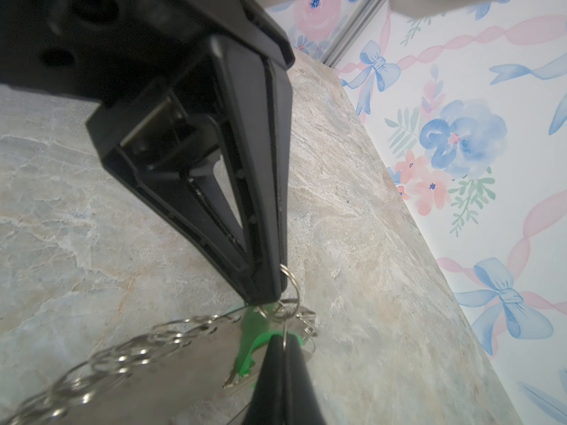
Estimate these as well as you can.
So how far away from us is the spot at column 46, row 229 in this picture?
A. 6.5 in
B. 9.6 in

A

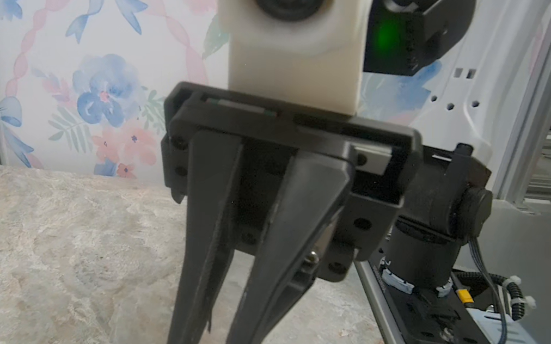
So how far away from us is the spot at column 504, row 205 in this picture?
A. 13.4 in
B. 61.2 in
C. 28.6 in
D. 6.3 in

C

